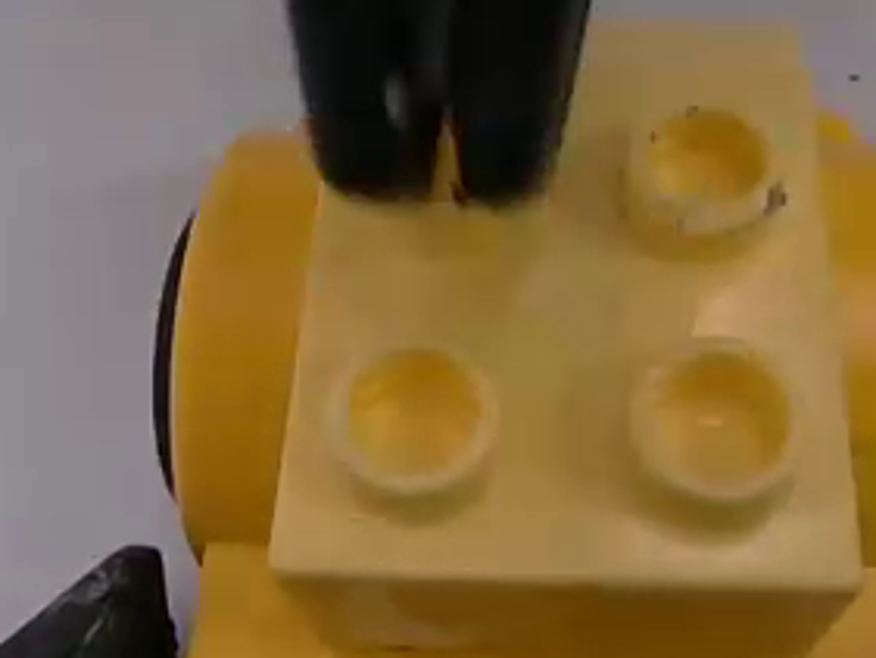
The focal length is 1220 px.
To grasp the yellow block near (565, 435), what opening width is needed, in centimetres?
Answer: approximately 3.2cm
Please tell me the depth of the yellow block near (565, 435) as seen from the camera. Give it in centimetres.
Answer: approximately 7.0cm
